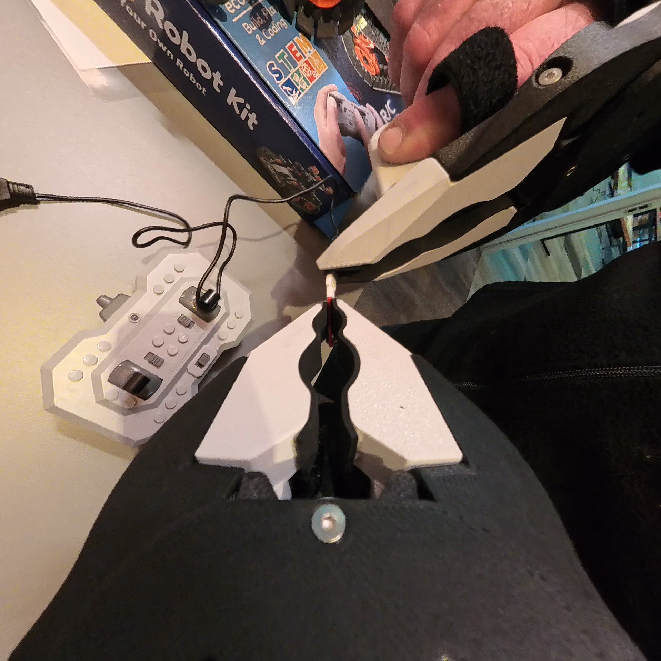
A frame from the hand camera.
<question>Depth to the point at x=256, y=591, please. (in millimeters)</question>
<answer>Roughly 42 mm.</answer>
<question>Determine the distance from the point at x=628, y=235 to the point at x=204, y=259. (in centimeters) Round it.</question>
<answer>Roughly 477 cm.</answer>
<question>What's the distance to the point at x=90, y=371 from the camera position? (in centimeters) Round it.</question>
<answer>Roughly 13 cm.</answer>
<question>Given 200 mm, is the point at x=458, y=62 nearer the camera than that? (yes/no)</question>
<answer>Yes.</answer>
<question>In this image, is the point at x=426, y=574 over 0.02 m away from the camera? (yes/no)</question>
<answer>Yes.</answer>
